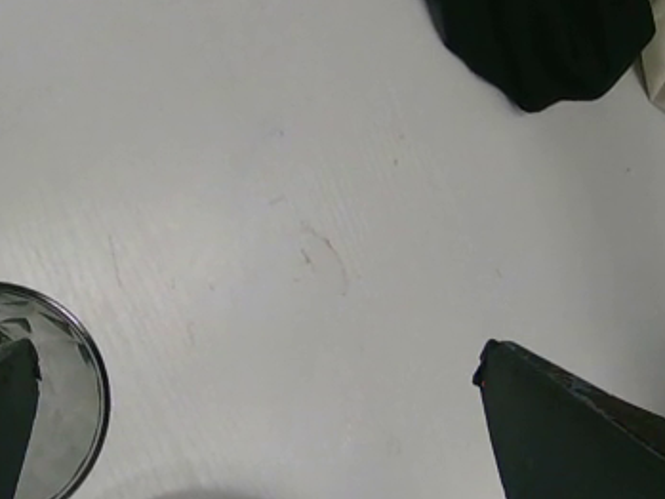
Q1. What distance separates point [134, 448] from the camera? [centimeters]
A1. In camera coordinates, point [134, 448] has a depth of 34.1 cm.

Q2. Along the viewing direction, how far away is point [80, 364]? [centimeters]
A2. In camera coordinates, point [80, 364] has a depth of 25.1 cm.

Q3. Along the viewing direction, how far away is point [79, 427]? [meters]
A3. The camera sees point [79, 427] at a depth of 0.254 m.

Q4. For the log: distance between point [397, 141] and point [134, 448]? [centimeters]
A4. The actual distance between point [397, 141] and point [134, 448] is close to 22.9 cm.

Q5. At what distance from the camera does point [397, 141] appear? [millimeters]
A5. The range from the camera to point [397, 141] is 447 mm.

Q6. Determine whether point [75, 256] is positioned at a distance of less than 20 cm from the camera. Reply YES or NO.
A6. NO.

